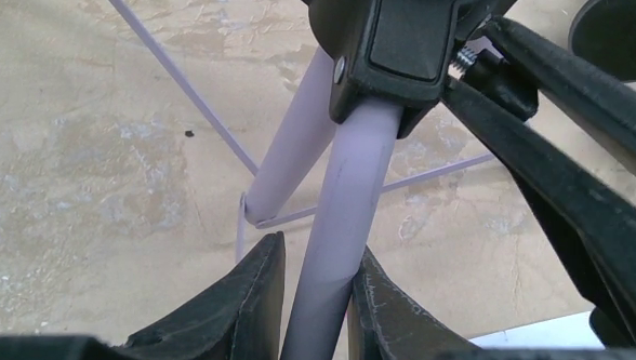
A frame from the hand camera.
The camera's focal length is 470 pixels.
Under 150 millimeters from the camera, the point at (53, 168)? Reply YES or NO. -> NO
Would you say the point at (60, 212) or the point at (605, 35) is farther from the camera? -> The point at (605, 35).
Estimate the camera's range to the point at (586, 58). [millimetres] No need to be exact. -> About 441 millimeters from the camera.
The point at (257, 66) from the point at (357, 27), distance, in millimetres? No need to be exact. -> I get 266 millimeters.
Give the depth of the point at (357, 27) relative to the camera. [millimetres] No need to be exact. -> Its depth is about 90 millimeters.
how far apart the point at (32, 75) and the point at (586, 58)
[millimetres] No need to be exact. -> I'd say 468 millimeters.
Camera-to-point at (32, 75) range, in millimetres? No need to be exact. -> Roughly 294 millimeters.
